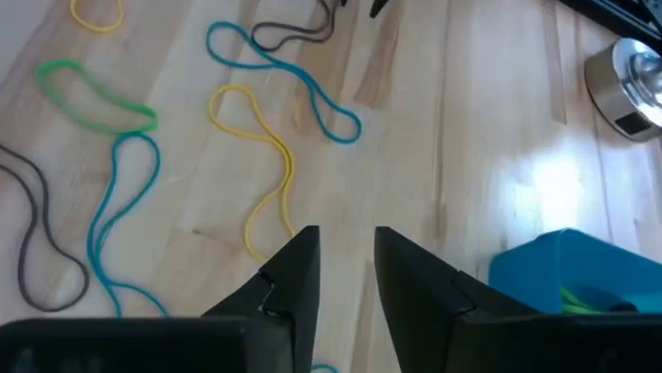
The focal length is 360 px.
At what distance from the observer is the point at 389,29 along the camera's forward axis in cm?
34.4

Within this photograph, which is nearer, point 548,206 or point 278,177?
point 278,177

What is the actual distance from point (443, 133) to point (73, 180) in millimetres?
284

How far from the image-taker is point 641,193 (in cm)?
41.1

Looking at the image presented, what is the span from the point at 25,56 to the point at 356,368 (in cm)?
28.8

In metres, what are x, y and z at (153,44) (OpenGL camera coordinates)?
(-0.126, 0.101, -0.249)

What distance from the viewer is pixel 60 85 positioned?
21.8 centimetres

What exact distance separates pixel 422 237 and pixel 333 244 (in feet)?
0.250

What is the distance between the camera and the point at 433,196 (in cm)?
29.9

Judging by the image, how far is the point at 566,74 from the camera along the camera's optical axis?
43.2 centimetres

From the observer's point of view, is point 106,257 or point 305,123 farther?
point 305,123

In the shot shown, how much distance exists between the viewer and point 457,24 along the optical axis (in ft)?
1.260

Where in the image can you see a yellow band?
(286, 155)

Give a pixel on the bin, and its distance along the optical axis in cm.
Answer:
(586,277), 31.3 cm

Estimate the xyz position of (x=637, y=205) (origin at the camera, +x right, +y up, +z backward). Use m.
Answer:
(0.340, -0.021, -0.401)

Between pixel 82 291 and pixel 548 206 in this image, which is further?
pixel 548 206

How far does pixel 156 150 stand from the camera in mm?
228

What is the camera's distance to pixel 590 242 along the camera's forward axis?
262mm

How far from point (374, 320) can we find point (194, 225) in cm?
13.7
